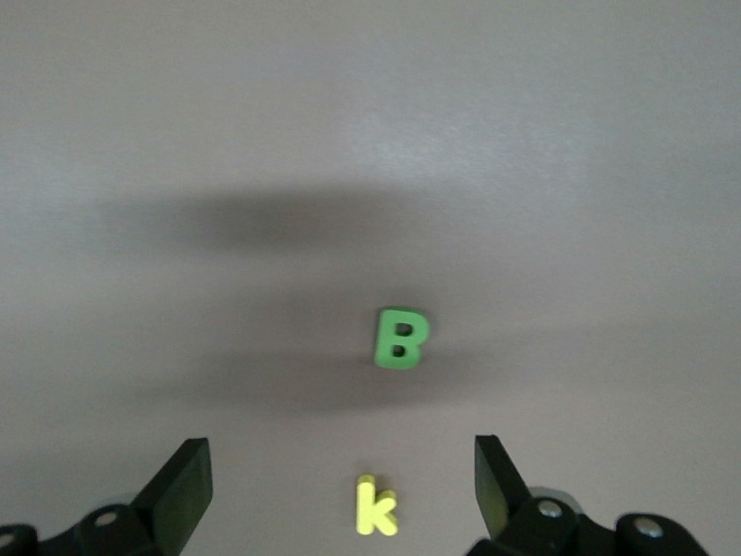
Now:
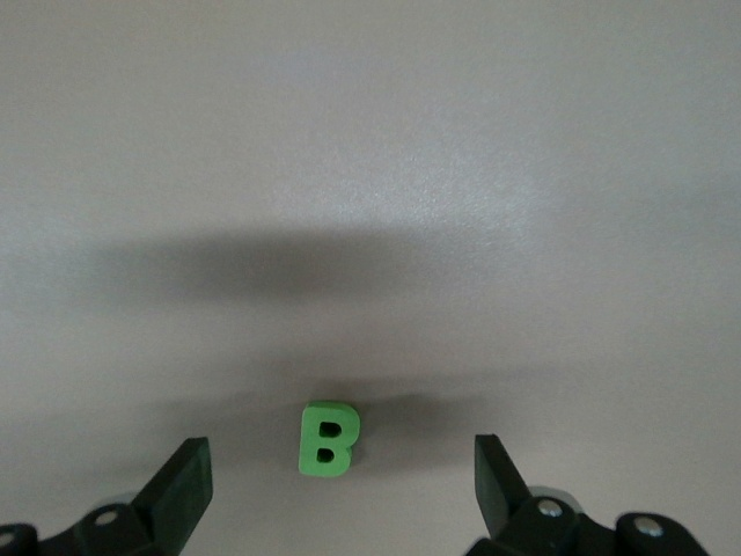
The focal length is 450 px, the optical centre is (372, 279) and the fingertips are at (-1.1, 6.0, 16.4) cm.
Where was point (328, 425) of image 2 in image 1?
[403, 325]
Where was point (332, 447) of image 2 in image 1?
[405, 344]
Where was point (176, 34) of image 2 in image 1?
out of view
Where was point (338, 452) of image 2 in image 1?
[409, 349]
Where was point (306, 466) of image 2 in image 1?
[380, 359]
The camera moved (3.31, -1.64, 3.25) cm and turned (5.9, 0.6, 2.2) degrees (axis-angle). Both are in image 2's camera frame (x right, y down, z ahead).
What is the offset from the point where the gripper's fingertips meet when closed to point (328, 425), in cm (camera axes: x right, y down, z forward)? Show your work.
Same point in image 1: (403, 325)
Lens distortion: small
Without the rotation = (403, 325) rotated by (-5.9, -0.6, -2.2) degrees = (401, 371)
Disparity in x = 401 − 328 = 73 px
Pixels from centre = 401 − 372 = 29 px
Depth = (focal length × move right − pixels from centre × move ahead) ÷ disparity = (450 × 3.31 − 29 × 3.25) ÷ 73 = (1489.5 − 94.25) ÷ 73 = 1395.25 ÷ 73 = 19.1 cm
Right of the camera = (x − centre x) × depth ÷ focal length = (328 − 372) × 19.1 ÷ 450 = -1.9 cm
Down from the camera = (y − centre y) × depth ÷ focal length = (425 − 279) × 19.1 ÷ 450 = 6.2 cm
Offset = (right, down, depth) − fingertips = (-1.9, 6.2, 19.1) − (-1.1, 6.0, 16.4) = (-0.8, 0.2, 2.7) cm
Between the fingers? no
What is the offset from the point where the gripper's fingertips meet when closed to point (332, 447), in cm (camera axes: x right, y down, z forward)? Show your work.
Same point in image 1: (405, 344)
Lens distortion: small
Without the rotation = (405, 344) rotated by (-5.9, -0.6, -2.2) degrees = (404, 391)
Disparity in x = 404 − 332 = 72 px
Pixels from centre = 404 − 372 = 32 px
Depth = (focal length × move right − pixels from centre × move ahead) ÷ disparity = (450 × 3.31 − 32 × 3.25) ÷ 72 = (1489.5 − 104) ÷ 72 = 1385.5 ÷ 72 = 19.2 cm
Right of the camera = (x − centre x) × depth ÷ focal length = (332 − 372) × 19.2 ÷ 450 = -1.7 cm
Down from the camera = (y − centre y) × depth ÷ focal length = (447 − 279) × 19.2 ÷ 450 = 7.2 cm
Offset = (right, down, depth) − fingertips = (-1.7, 7.2, 19.2) − (-1.1, 6.0, 16.4) = (-0.6, 1.2, 2.8) cm
Between the fingers? no
